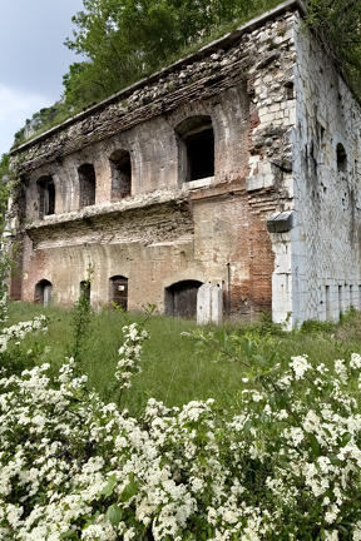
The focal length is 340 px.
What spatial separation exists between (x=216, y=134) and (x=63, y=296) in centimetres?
764

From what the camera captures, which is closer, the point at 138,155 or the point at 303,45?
the point at 303,45

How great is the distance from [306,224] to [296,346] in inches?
114

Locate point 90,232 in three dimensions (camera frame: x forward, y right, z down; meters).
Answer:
(11.27, -2.91, -1.29)

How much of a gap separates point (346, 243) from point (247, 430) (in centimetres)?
963

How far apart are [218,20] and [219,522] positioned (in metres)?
16.3

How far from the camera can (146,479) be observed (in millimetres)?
1724

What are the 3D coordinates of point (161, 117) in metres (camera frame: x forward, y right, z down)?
(9.27, -0.52, -4.29)

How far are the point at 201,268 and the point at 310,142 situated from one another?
12.8 ft

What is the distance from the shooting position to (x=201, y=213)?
8184 millimetres

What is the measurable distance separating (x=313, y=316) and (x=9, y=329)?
19.6 feet

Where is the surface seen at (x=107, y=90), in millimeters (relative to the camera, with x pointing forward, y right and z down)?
(14477, -3134, -7801)

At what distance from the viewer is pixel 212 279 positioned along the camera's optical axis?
7853mm

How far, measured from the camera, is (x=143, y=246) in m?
9.53

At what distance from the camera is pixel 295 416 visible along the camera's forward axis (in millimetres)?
1781

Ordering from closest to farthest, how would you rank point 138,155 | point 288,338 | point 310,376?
point 310,376 < point 288,338 < point 138,155

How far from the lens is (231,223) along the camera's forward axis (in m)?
7.61

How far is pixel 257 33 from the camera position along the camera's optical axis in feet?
24.2

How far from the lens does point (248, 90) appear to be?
743 centimetres

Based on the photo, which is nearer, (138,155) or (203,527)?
(203,527)

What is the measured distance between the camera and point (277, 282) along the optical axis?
21.7ft

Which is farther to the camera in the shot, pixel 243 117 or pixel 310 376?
pixel 243 117

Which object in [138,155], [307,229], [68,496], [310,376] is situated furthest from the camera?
[138,155]
